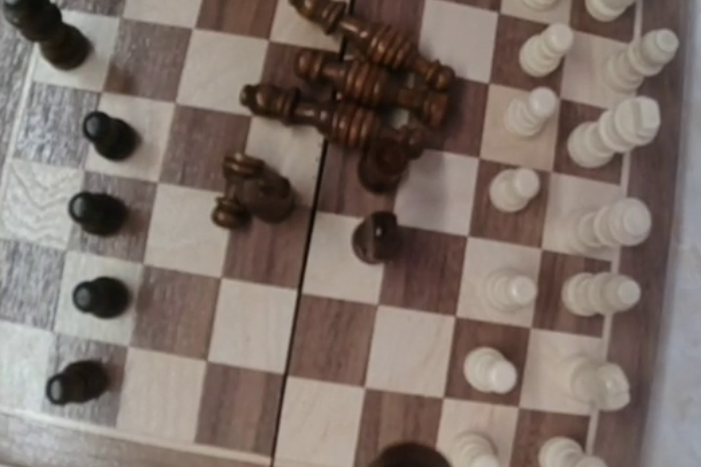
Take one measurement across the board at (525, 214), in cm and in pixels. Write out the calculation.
Real size ≈ 14.2 cm
Endpoints: (322, 186), (669, 235)
Size in the image = sqrt((669 - 322)^2 + (235 - 186)^2) = 350 px
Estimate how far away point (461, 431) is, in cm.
24.9
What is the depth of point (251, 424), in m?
0.240
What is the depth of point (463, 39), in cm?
26.7
